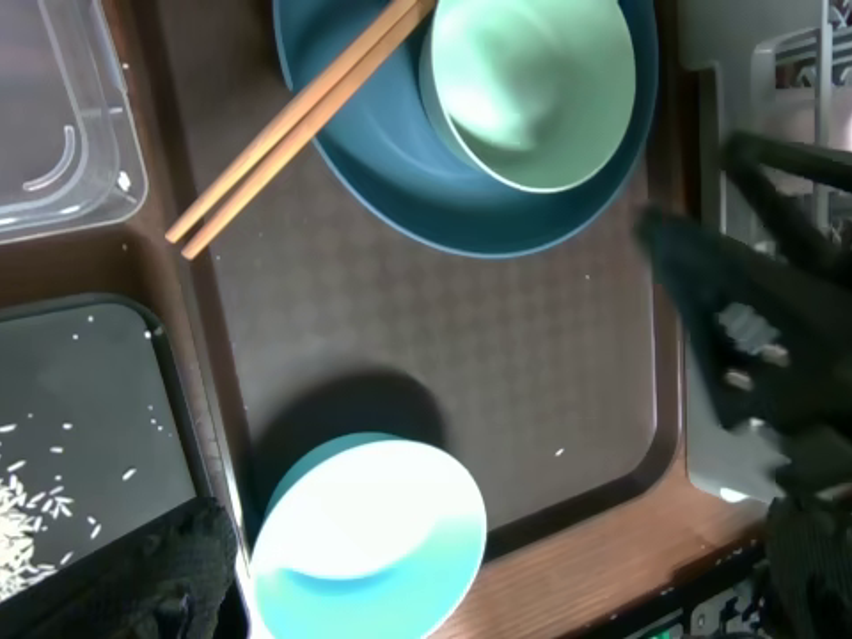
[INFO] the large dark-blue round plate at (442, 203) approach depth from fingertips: 0.24 metres.
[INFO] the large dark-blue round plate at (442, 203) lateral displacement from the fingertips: Left by 0.03 metres.
